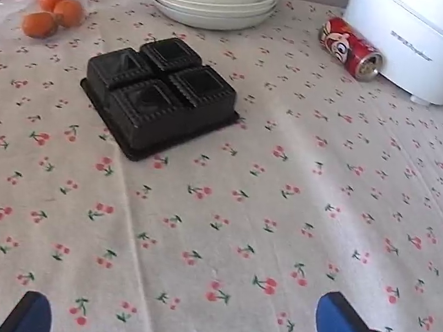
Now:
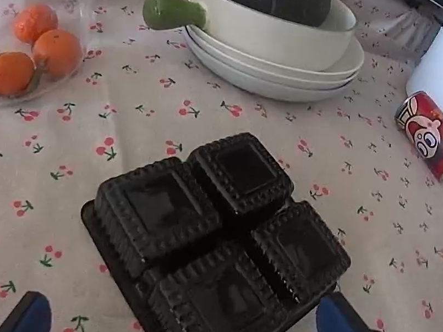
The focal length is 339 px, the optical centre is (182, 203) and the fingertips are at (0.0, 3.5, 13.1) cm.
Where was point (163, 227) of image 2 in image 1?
[117, 72]
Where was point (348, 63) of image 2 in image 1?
out of view
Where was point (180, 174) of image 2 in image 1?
[132, 54]
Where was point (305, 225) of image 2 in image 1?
[203, 73]
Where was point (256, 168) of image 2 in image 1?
[177, 51]
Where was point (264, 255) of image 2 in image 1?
[173, 84]
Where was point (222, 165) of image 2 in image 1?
[156, 50]
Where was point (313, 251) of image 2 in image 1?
[206, 83]
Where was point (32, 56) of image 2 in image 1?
[53, 14]
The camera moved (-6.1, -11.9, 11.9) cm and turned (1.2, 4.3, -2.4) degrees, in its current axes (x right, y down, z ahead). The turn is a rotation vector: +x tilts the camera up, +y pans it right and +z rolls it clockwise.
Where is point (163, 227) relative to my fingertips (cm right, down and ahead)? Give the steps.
Same point in image 1: (117, 72)
Lens distortion: too large to triangulate
Depth by eye ≈ 15.0 cm
Right of the camera = (x - centre x) × depth / focal length = (163 - 182) × 15.0 / 339 = -0.8 cm
Down from the camera = (y - centre y) × depth / focal length = (227 - 203) × 15.0 / 339 = 1.1 cm
From the fingertips = (right, down, depth) - fingertips = (-0.8, 1.1, 15.0) - (0.0, 3.5, 13.1) = (-0.8, -2.4, 1.9) cm
Would the fingertips close on that exact spot? no
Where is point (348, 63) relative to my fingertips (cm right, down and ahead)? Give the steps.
Same point in image 1: out of view, so can't triangulate
Depth by eye ≈ 25.3 cm
Right of the camera ≈ 14.5 cm
Down from the camera ≈ -12.3 cm
From the fingertips = (right, down, depth) - fingertips = (14.5, -12.3, 25.3) - (0.0, 3.5, 13.1) = (14.5, -15.8, 12.2) cm
Would the fingertips close on that exact spot? no
